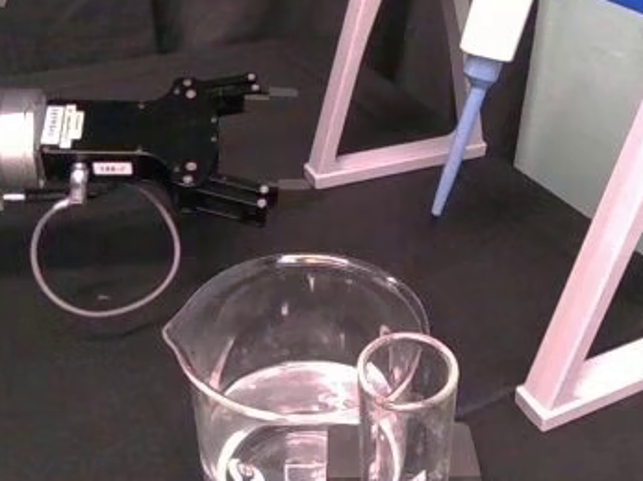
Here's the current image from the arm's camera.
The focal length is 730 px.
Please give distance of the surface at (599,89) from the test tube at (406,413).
871 mm.

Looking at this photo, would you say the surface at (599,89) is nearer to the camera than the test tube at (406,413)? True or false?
False.

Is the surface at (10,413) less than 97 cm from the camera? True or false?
True.

